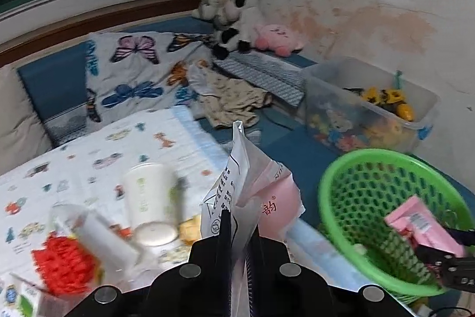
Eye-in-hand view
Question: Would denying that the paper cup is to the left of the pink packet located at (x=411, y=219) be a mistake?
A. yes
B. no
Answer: A

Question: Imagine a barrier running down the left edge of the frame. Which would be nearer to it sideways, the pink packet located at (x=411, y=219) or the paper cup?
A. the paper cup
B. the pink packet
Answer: A

